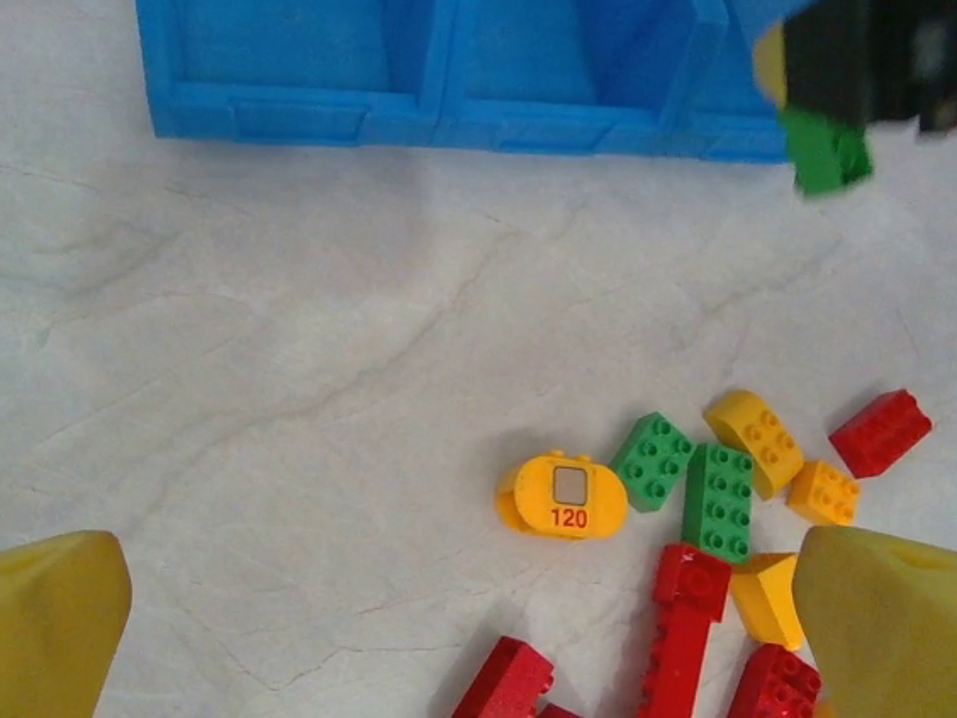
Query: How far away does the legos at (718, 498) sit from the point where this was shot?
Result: approximately 38.0 centimetres
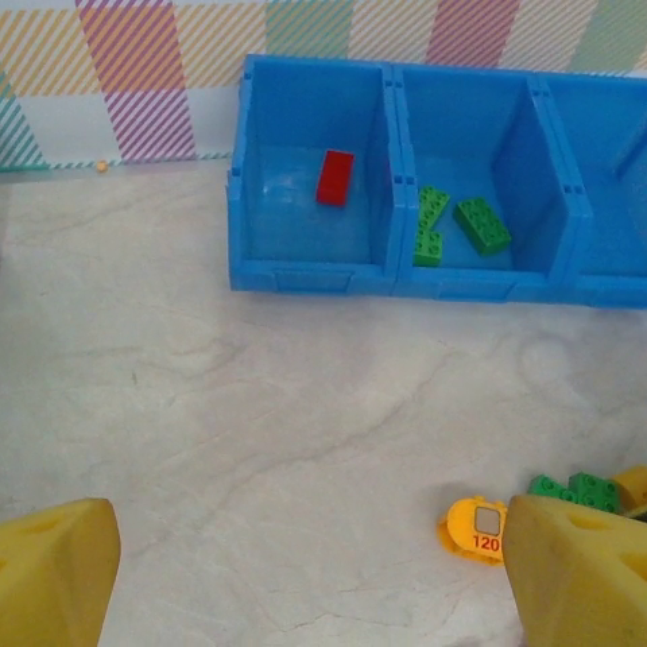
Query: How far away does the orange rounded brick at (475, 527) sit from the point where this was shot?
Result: approximately 39.6 centimetres
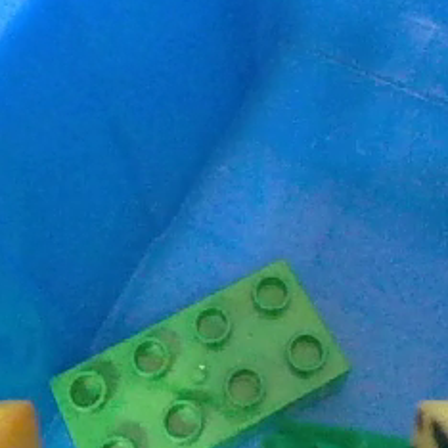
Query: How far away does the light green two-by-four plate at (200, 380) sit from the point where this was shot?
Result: approximately 17.2 centimetres
